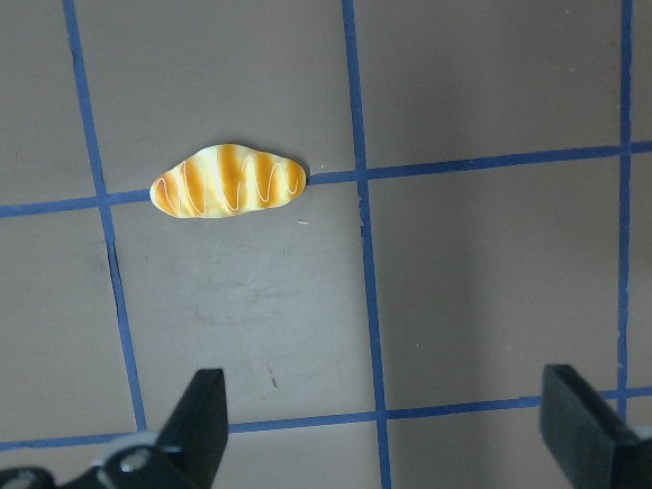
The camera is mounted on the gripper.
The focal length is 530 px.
i need the depth for pixel (436, 372)
Use inches. About 20.0 inches
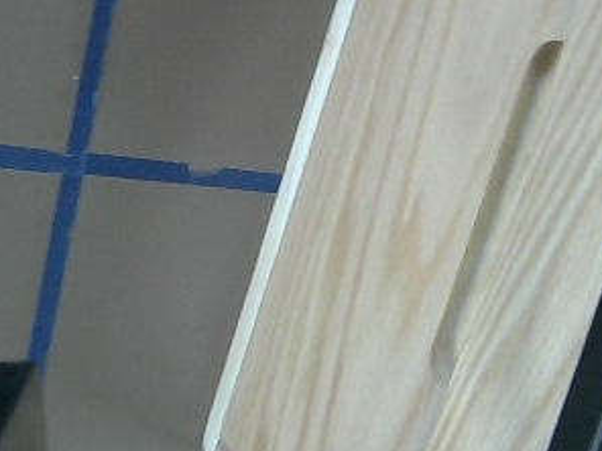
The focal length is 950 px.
i need the depth for pixel (389, 395)
Use inches. About 14.0 inches
